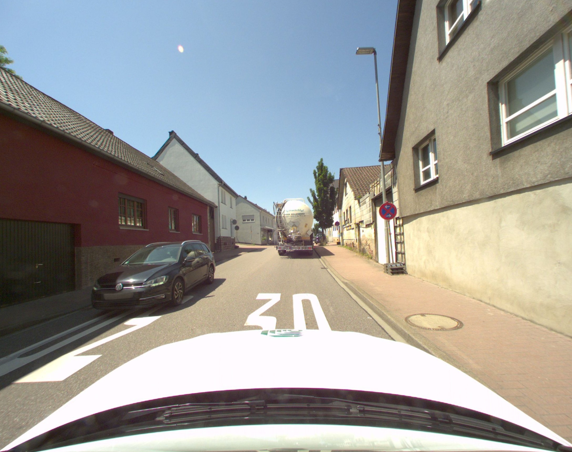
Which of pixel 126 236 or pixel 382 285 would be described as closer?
pixel 382 285

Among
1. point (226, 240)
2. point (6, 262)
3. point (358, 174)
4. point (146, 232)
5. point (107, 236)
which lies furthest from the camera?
point (226, 240)

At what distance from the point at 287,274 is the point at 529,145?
25.1 feet

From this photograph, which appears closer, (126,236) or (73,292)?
(73,292)

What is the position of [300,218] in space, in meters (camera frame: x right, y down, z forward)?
(0.85, -0.45, 16.12)

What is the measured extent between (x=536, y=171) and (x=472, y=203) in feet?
4.65

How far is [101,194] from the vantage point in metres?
9.41

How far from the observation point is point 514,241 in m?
3.99

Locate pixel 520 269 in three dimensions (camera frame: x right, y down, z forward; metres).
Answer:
(3.47, 0.65, 3.90)

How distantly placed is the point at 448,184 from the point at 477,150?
3.55 ft

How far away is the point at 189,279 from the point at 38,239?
185 inches

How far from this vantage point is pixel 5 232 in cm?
610

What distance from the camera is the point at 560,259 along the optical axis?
329cm

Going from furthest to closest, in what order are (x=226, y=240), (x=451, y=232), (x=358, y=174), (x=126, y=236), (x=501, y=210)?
(x=226, y=240) > (x=358, y=174) > (x=126, y=236) > (x=451, y=232) > (x=501, y=210)

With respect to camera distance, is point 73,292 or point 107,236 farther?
point 107,236

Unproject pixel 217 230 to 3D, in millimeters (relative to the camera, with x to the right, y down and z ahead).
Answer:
(-7085, 455, 25797)

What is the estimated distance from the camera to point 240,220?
160 ft

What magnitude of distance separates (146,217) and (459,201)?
12.7 meters

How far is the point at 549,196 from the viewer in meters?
3.41

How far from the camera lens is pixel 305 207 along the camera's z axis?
16.4 metres

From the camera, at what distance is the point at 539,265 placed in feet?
11.8

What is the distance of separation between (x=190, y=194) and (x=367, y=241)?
1159cm

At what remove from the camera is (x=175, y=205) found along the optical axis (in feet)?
52.2
